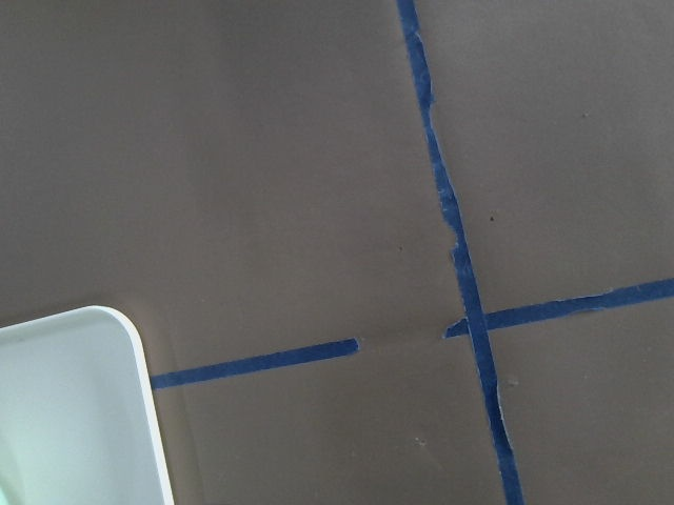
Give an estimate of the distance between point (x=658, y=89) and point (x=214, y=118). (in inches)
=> 10.4
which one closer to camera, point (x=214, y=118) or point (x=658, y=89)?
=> point (x=658, y=89)
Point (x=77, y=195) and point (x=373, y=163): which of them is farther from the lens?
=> point (x=77, y=195)
